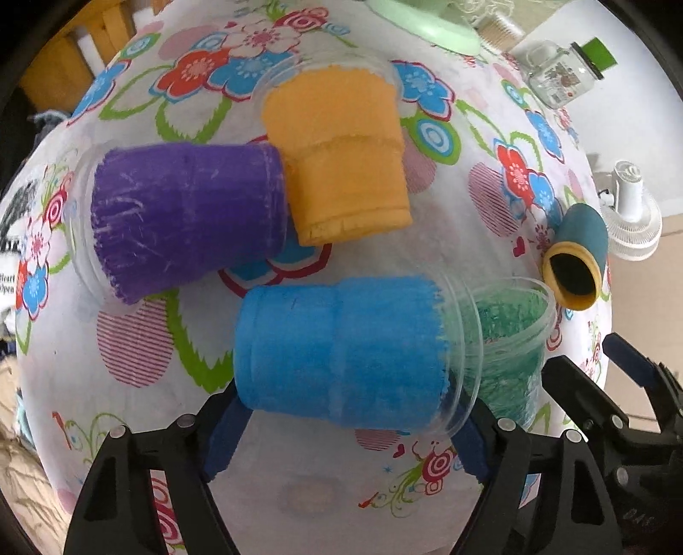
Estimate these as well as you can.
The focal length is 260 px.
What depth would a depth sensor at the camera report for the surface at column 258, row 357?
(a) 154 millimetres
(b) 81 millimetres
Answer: (b)
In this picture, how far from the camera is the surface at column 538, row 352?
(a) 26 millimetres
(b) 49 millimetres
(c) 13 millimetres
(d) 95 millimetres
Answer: (d)
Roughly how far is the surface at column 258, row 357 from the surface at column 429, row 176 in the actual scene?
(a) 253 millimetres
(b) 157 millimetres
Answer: (b)
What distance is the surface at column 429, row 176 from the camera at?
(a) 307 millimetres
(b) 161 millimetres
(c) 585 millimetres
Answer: (b)
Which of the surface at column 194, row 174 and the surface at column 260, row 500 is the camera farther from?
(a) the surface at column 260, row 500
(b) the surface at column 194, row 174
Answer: (a)
